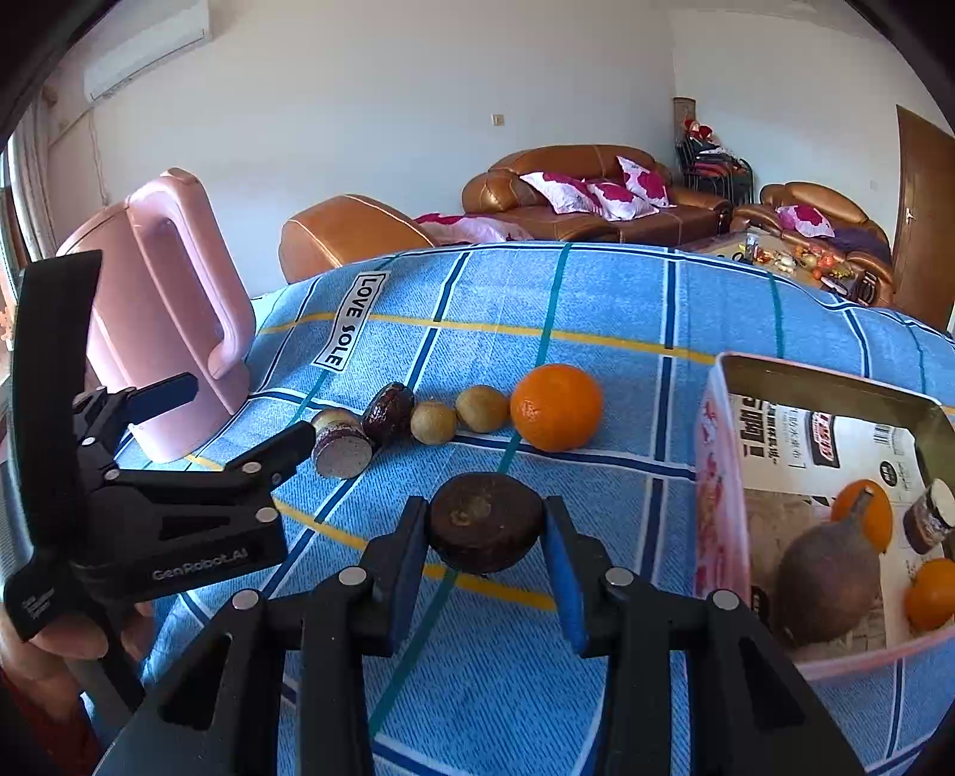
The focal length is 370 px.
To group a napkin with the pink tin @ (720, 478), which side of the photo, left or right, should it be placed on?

right

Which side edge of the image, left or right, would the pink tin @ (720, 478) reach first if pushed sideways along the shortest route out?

right

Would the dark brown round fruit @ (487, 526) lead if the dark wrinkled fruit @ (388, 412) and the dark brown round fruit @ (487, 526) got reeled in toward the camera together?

yes

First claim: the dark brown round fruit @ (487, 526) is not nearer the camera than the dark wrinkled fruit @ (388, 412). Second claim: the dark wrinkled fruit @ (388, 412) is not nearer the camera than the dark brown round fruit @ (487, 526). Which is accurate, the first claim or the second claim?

the second claim

